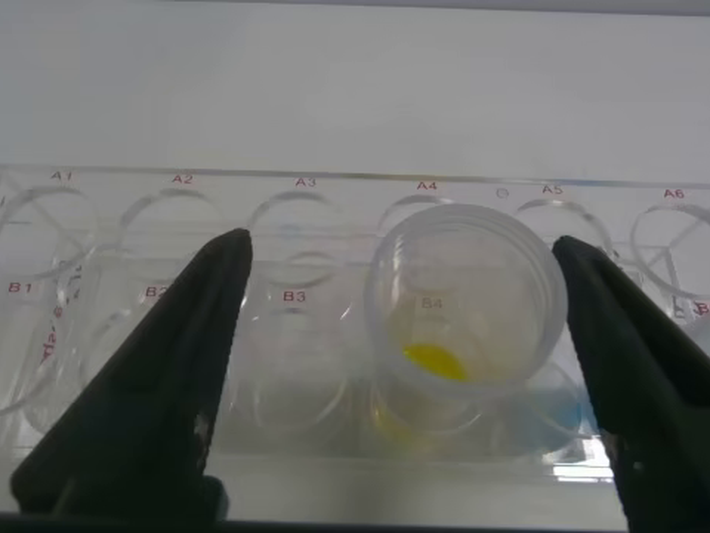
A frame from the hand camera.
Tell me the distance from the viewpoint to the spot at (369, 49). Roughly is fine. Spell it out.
Two hundred seventy-nine millimetres.

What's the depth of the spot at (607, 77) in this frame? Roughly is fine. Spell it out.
Two hundred sixty-five millimetres.

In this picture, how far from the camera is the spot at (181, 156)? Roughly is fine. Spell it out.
Two hundred forty-four millimetres.

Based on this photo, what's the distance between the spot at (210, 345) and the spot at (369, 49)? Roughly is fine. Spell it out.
Two hundred thirty-eight millimetres.

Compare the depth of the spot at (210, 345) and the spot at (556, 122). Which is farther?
The spot at (556, 122).

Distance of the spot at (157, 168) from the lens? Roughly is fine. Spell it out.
Two hundred forty millimetres.

